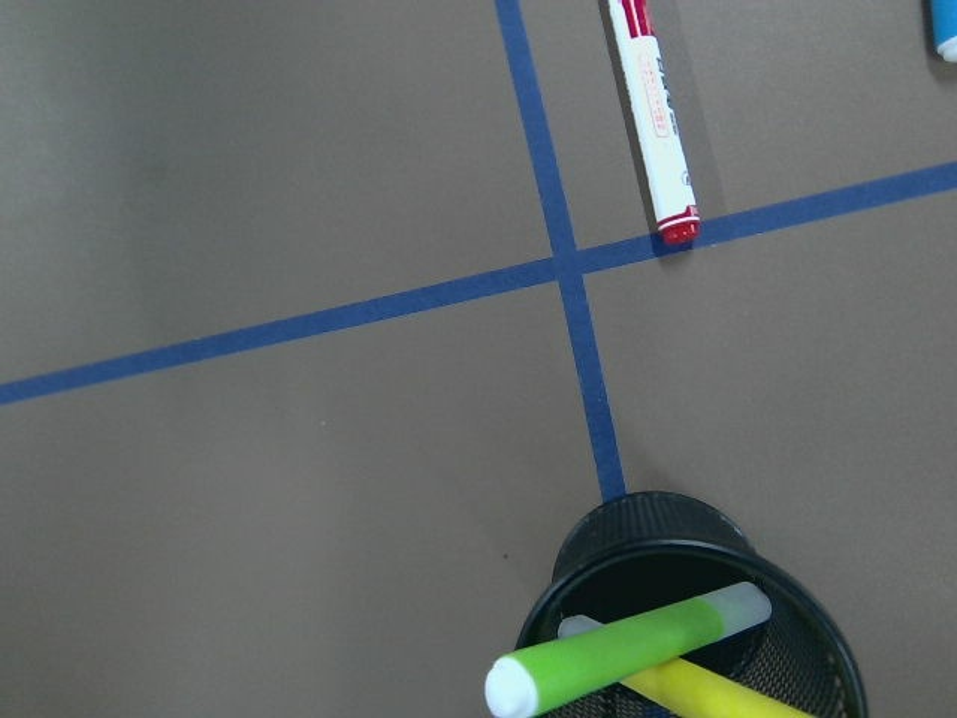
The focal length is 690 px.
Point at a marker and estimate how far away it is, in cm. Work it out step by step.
Position in the image: (669, 183)
Edge pixels: (636, 124), (675, 115)
Span in pixels = √((675 - 636)² + (124 - 115)²) = 40 px
Actual span ≈ 1.5 cm
Depth = focal length · actual span / span in pixels = 690 · 1.5 / 40 = 25.9 cm
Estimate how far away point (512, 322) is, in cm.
28.8
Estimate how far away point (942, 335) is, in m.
0.256
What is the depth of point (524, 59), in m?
0.290
